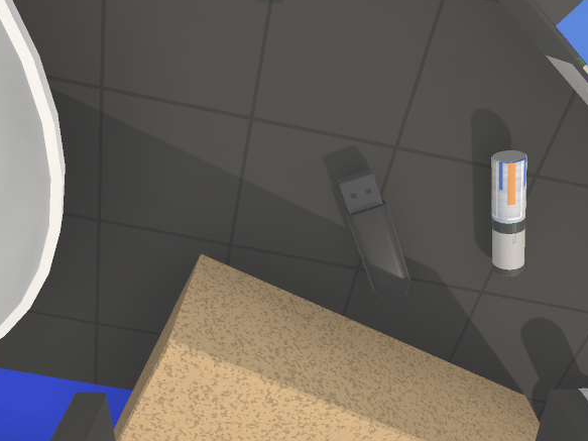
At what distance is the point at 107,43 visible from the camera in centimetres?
14.8

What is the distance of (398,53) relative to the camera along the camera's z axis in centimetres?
14.8

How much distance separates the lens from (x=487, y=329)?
0.641 ft

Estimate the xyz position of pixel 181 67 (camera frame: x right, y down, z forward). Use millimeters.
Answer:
(-36, -48, 151)

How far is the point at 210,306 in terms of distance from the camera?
0.159m

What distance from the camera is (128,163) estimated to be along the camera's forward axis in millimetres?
166

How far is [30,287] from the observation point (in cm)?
13.8

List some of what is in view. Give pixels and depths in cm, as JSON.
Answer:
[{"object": "battery", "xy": [508, 212], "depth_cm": 16.0}]

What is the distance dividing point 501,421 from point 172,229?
5.70 inches

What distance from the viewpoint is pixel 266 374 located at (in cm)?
14.6

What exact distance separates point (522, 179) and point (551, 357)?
0.090 m

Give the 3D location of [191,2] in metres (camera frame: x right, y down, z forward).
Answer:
(-0.031, -0.065, 0.142)

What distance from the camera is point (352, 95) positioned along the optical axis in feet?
0.504

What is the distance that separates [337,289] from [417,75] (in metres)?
0.084
